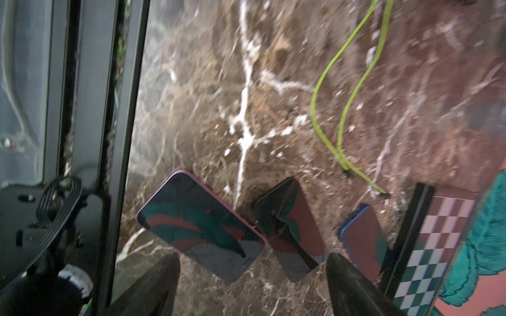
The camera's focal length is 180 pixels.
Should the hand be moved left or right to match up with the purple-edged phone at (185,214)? left
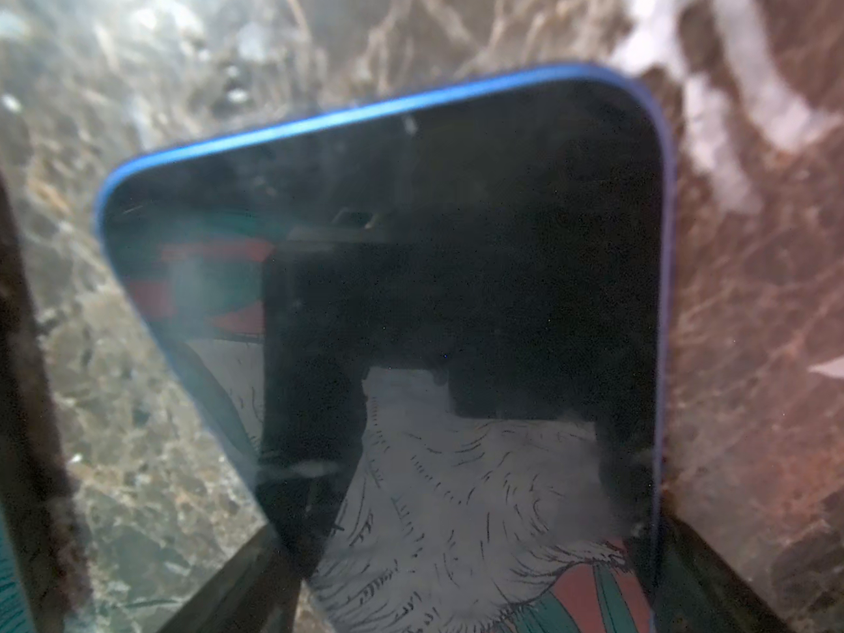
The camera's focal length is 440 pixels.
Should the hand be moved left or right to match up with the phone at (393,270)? left
